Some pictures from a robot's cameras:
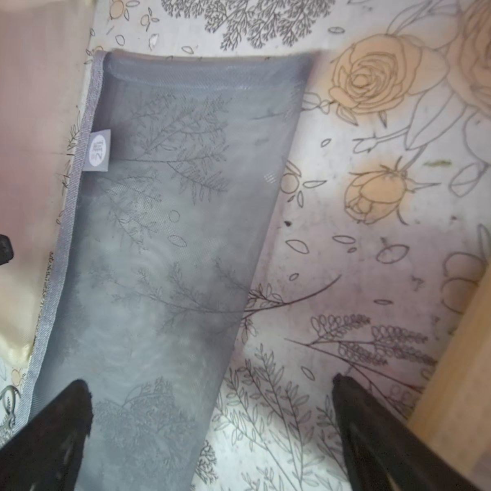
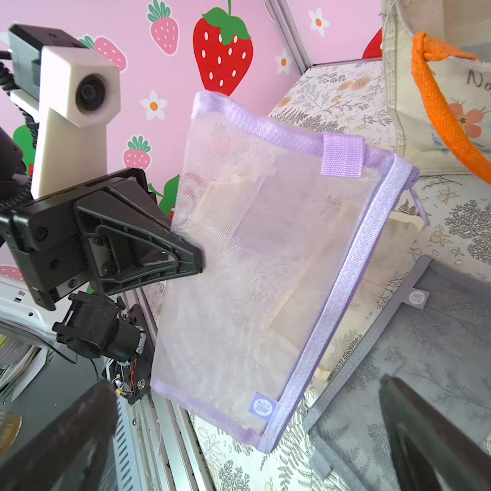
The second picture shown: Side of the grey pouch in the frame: right.
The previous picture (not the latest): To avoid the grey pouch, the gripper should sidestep right.
